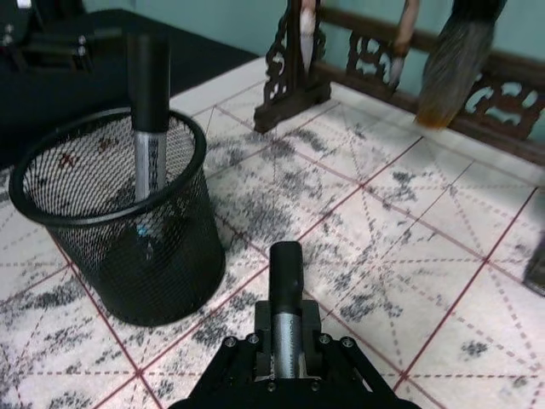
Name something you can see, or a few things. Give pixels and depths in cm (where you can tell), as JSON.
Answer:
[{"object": "round black wire-mesh cup", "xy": [129, 247]}, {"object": "black cap", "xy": [287, 285], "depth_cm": 16.5}]

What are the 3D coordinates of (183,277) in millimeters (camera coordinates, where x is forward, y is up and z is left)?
(180, -39, 48)

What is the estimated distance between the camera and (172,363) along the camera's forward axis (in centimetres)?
18.2

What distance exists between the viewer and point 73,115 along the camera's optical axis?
14.21 inches

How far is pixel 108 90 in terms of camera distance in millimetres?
399

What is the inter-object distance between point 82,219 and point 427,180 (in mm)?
252

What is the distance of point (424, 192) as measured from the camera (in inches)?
10.52

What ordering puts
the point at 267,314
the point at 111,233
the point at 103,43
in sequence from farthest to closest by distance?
the point at 103,43 → the point at 267,314 → the point at 111,233

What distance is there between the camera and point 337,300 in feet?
0.675

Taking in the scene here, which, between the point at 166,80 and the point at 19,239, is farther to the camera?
the point at 19,239

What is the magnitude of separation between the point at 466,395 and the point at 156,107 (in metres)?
0.212

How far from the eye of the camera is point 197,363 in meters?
0.181

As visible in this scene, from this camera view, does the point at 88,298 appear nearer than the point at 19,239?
Yes

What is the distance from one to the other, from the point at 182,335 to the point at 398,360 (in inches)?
4.78

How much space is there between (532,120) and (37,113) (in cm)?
45.2

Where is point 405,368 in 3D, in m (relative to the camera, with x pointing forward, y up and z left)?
(0.177, -0.087, -0.071)

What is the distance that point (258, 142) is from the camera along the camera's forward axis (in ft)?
1.060

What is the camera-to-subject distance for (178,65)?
45.2 cm
